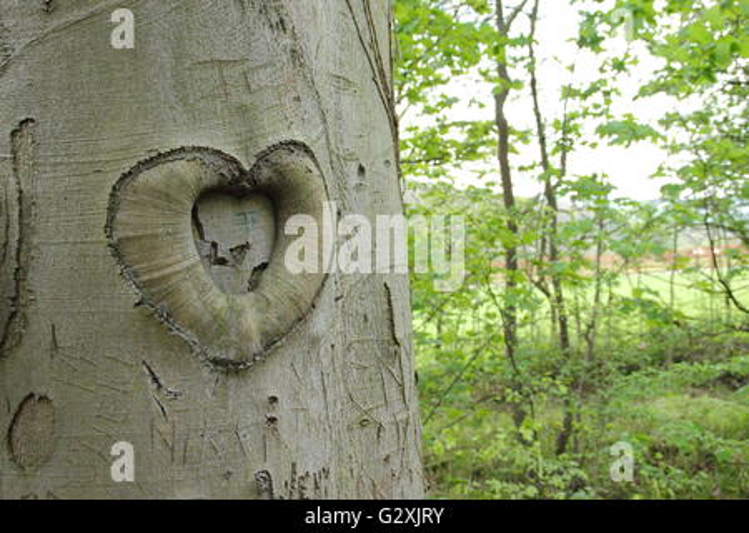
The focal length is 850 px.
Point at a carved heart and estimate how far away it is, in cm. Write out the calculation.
Position in the image: (178, 259)
Opposite edges: (162, 154), (272, 345)
Span in the image = √((272 - 162)² + (345 - 154)²) = 220 px
Actual span ≈ 20.0 cm
Depth = focal length × actual span / span in the image = 850 × 20.0 / 220 = 77.3 cm
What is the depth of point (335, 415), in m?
0.827
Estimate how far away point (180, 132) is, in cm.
76.9
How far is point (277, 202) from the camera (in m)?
0.815
